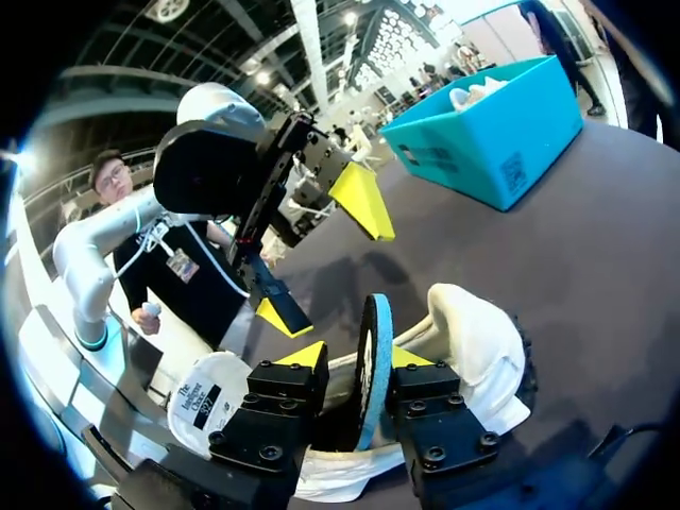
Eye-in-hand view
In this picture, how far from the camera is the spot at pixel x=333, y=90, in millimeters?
5428 millimeters
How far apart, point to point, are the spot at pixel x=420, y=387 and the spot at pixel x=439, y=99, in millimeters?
648 millimeters
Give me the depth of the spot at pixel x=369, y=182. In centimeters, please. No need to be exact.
11 centimeters
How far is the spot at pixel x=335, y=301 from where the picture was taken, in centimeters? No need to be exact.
39 centimeters
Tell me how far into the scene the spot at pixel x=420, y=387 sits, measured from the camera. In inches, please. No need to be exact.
3 inches
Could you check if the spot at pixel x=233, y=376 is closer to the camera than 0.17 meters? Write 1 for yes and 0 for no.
1
